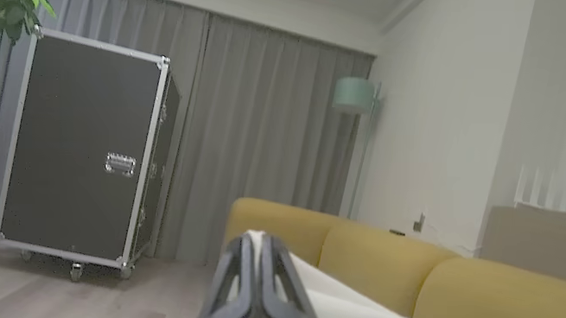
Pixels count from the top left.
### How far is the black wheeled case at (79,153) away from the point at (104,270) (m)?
0.80

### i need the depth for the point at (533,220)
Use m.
1.49

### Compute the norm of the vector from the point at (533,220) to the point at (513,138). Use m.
0.41

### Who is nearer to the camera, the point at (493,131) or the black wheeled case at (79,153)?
point at (493,131)

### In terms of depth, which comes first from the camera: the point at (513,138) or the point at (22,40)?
point at (513,138)

